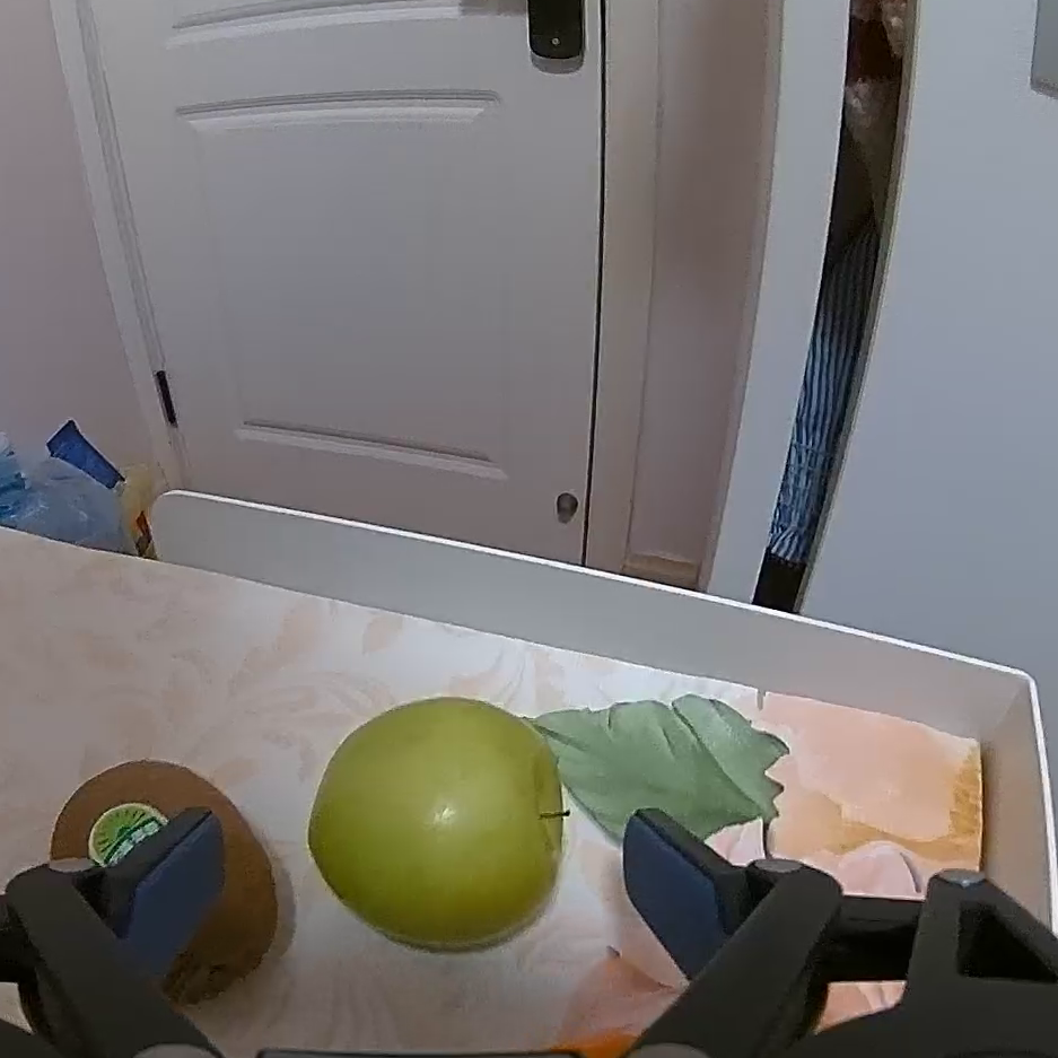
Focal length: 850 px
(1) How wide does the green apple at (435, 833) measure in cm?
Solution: Just about 5.3 centimetres.
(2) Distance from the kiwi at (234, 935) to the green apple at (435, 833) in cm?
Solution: approx 4.9 centimetres
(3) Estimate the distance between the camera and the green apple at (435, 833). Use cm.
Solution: The camera is 16.1 centimetres from the green apple at (435, 833).
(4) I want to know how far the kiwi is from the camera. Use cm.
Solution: Approximately 16.7 centimetres.
